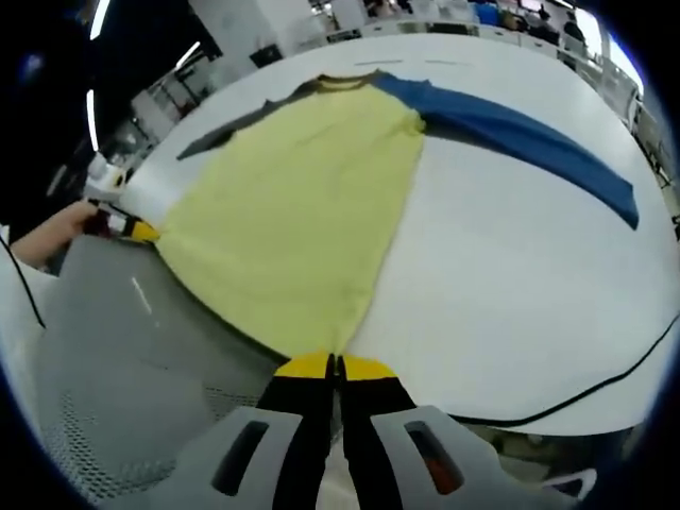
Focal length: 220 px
distance camera pixel x=157, y=295
Answer:
about 23.0 cm
how about pixel x=465, y=211, is it farther than 10 cm from the camera
Answer:
yes
depth from camera for pixel x=262, y=277
Answer:
about 17.2 cm
Looking at this photo, what's the depth of pixel x=356, y=199?
Answer:
about 18.1 cm
What depth does the camera see pixel x=305, y=267 at?
Answer:
about 16.4 cm
i need the depth for pixel x=385, y=152
Answer:
about 19.9 cm
Distance from pixel x=262, y=277 to pixel x=157, y=295?
Answer:
about 19.4 cm
